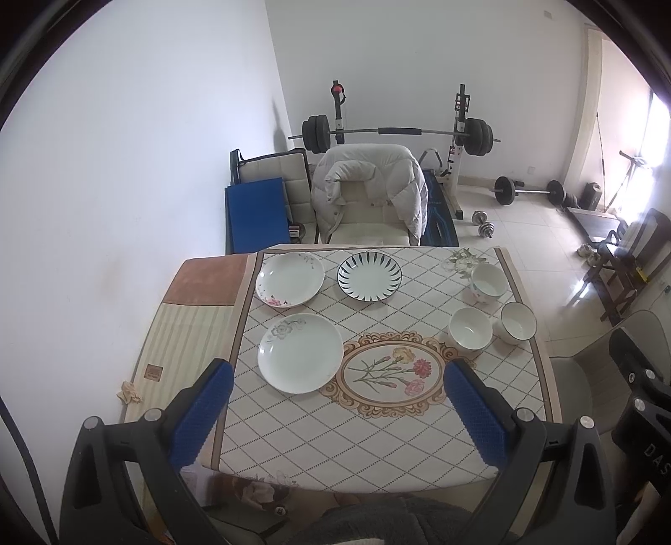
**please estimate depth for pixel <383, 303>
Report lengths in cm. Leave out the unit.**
67.2

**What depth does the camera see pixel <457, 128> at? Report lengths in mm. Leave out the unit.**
1602

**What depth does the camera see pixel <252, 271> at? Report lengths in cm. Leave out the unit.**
79.8

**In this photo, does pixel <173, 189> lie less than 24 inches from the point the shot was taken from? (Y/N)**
N

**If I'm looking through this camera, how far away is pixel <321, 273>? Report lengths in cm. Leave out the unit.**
75.0

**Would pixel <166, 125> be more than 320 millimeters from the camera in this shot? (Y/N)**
Y

